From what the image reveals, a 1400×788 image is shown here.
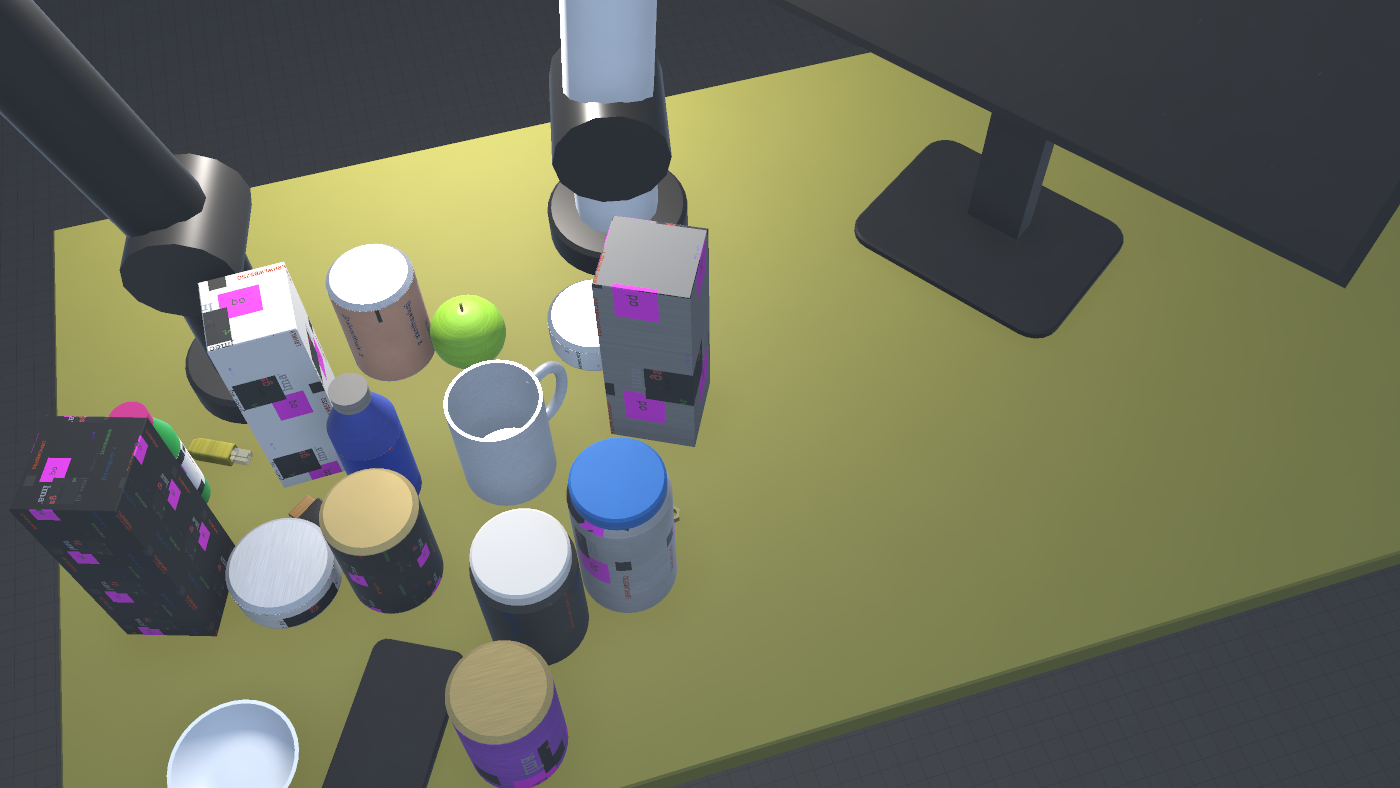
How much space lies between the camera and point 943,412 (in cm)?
110.8

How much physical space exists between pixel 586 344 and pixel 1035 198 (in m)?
0.443

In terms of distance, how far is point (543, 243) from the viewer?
4.017 feet

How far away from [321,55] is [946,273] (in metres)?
1.768

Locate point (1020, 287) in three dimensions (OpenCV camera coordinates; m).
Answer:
(0.299, -0.099, 1.173)

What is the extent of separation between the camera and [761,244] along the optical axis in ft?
4.004

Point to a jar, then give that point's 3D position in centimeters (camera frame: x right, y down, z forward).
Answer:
(623, 524), at (-5.4, 9.2, 88.3)

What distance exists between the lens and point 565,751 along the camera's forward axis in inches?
36.76

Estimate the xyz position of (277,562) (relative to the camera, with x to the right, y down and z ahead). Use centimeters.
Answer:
(-33.4, 13.3, 99.4)

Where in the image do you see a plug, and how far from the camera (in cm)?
(219, 452), 107.8 cm

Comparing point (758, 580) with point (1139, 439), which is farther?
point (1139, 439)

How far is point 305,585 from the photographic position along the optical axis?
0.983 metres

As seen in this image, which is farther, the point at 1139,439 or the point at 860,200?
the point at 860,200

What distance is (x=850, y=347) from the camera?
3.770 ft

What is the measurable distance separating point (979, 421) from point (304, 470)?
0.581 meters

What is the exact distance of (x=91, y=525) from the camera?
2.775 ft

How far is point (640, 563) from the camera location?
932 mm

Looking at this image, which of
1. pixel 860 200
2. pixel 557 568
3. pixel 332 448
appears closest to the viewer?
pixel 557 568

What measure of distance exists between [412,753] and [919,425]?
19.66 inches
